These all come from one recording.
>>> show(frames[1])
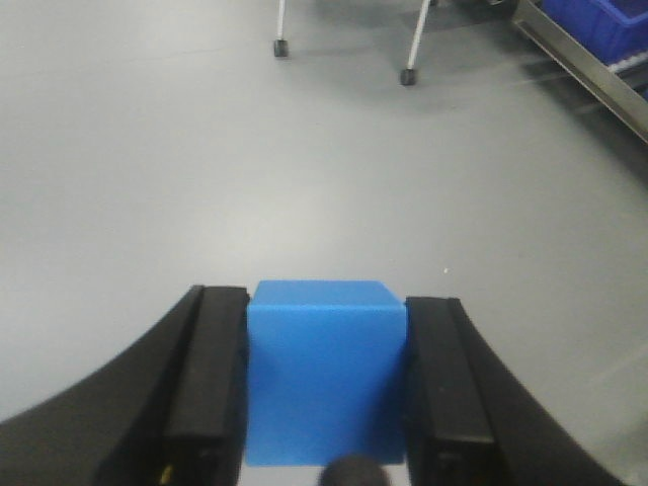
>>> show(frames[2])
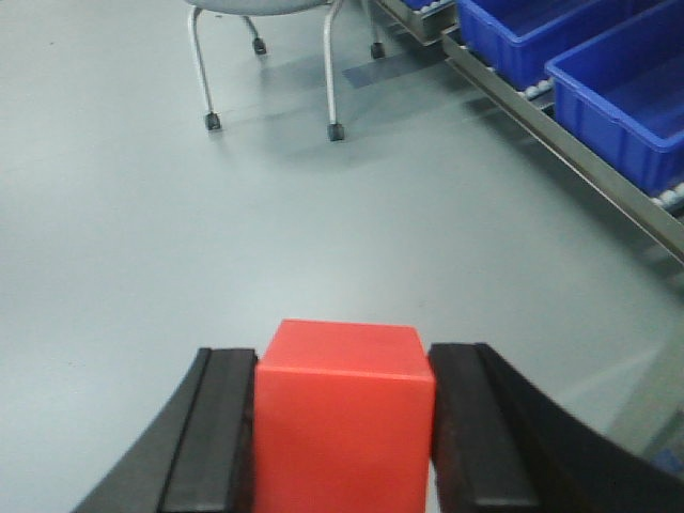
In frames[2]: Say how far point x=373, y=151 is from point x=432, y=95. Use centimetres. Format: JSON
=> {"estimate_cm": 31}
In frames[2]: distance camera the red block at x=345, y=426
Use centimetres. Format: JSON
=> {"estimate_cm": 11}
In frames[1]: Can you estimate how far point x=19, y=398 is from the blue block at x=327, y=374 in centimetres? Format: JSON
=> {"estimate_cm": 114}
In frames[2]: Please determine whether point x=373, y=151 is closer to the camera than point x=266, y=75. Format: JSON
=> {"estimate": true}
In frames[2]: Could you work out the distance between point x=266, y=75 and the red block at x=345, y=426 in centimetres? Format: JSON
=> {"estimate_cm": 204}
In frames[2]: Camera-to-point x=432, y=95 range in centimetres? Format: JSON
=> {"estimate_cm": 176}
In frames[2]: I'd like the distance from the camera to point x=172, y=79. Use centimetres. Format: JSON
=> {"estimate_cm": 208}
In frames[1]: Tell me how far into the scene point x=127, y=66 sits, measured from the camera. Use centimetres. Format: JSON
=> {"estimate_cm": 166}
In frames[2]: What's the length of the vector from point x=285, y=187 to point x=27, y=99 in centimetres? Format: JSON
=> {"estimate_cm": 130}
